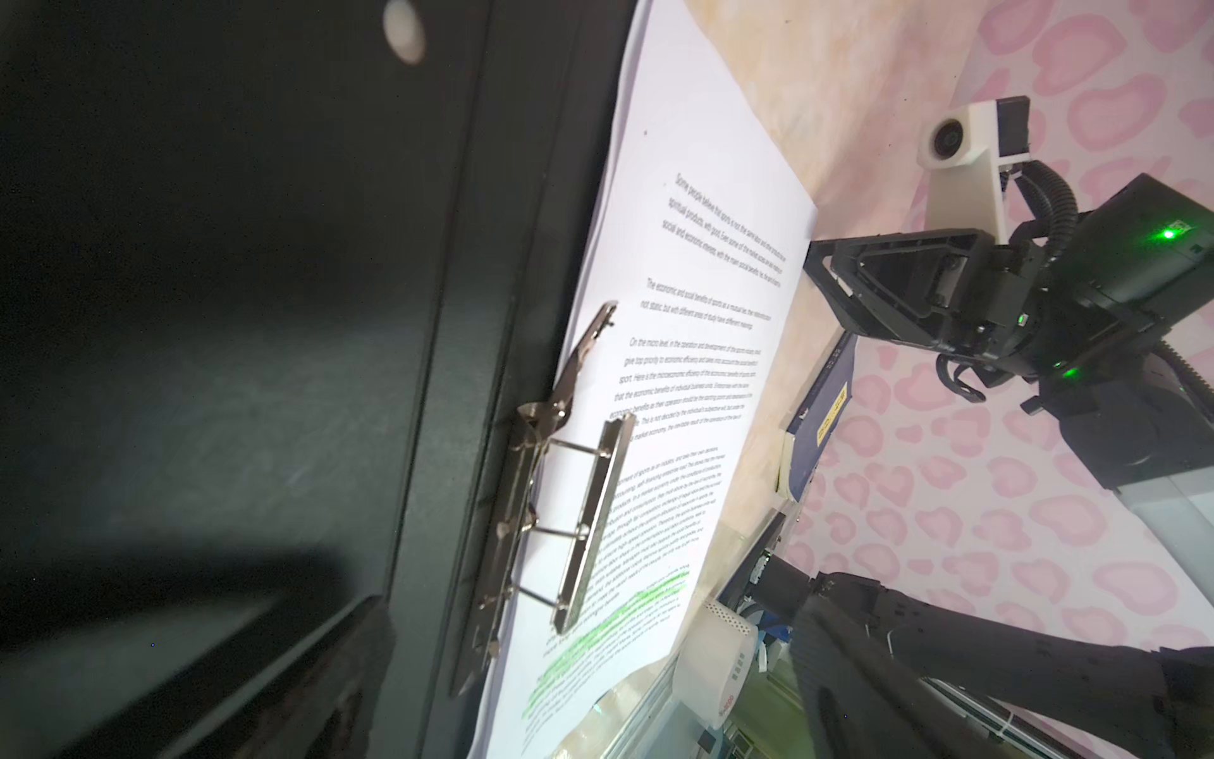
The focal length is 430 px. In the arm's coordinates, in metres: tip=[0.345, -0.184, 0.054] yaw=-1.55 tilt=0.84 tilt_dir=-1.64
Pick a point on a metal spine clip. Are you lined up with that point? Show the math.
Metal spine clip: pixel (541, 417)
Where the gripper would land if lowered straight down: (464, 511)
Gap right in the image ≈ 0.027 m
Gap up in the image ≈ 0.018 m
Image right, in the arm's axes = (cos(yaw), sin(yaw)) = (cos(-1.55), sin(-1.55)) = (0.021, -1.000)
Image up, in the arm's axes = (-sin(yaw), cos(yaw)) = (1.000, 0.021)
Move = gap right × image right + gap up × image up = 0.027 × (0.021, -1.000) + 0.018 × (1.000, 0.021) = (0.019, -0.027) m
New position = tip + move = (0.345, -0.184) + (0.019, -0.027) = (0.364, -0.211) m
Length of the move = √(0.019² + (-0.027)²) = 0.033 m
Lined up (within 0.02 m)? 0.033 ≥ 0.02, so no
